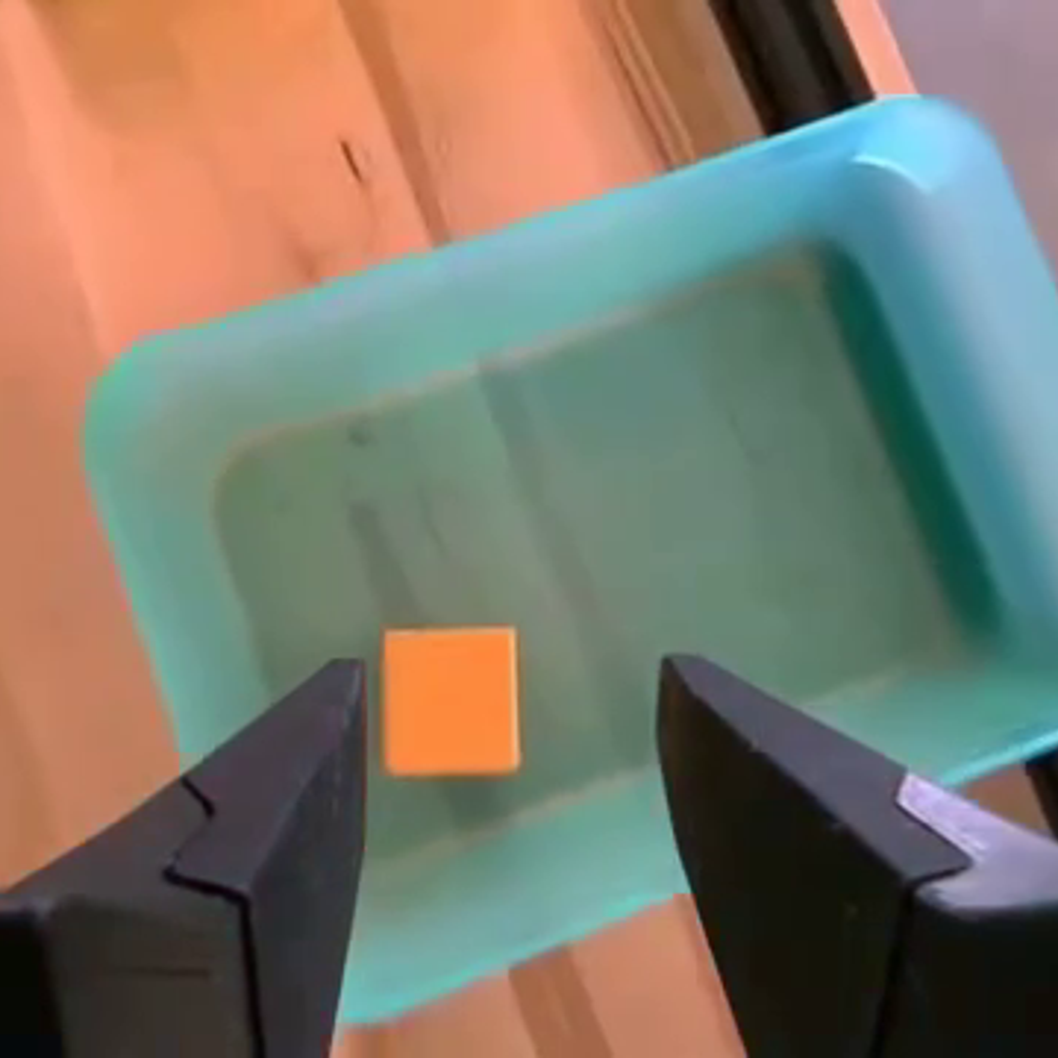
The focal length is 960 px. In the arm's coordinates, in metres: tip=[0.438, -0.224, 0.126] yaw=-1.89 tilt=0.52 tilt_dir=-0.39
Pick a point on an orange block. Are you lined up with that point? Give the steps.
Orange block: at (451, 665)
Going straight down, the gripper lands at: (467, 693)
Gap right in the image ≈ -0.003 m
Gap up in the image ≈ 0.006 m
Image right, in the arm's axes = (cos(yaw), sin(yaw)) = (cos(-1.89), sin(-1.89)) = (-0.314, -0.949)
Image up, in the arm's axes = (-sin(yaw), cos(yaw)) = (0.949, -0.314)
Move = gap right × image right + gap up × image up = -0.003 × (-0.314, -0.949) + 0.006 × (0.949, -0.314) = (0.007, 0.001) m
New position = tip + move = (0.438, -0.224) + (0.007, 0.001) = (0.445, -0.223) m
Length of the move = √(0.007² + 0.001²) = 0.007 m
Lined up (within 0.02 m)? 0.007 < 0.02, so yes
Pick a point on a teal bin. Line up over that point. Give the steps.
Teal bin: at (697, 421)
Going straight down, the gripper lands at: (467, 693)
Gap right in the image ≈ 0.062 m
Gap up in the image ≈ 0.069 m
Image right, in the arm's axes = (cos(yaw), sin(yaw)) = (cos(-1.89), sin(-1.89)) = (-0.314, -0.949)
Image up, in the arm's axes = (-sin(yaw), cos(yaw)) = (0.949, -0.314)
Move = gap right × image right + gap up × image up = 0.062 × (-0.314, -0.949) + 0.069 × (0.949, -0.314) = (0.046, -0.081) m
New position = tip + move = (0.438, -0.224) + (0.046, -0.081) = (0.484, -0.305) m
Length of the move = √(0.046² + (-0.081)²) = 0.093 m
Lined up to begin with (within 0.02 m)? 0.093 ≥ 0.02, so no
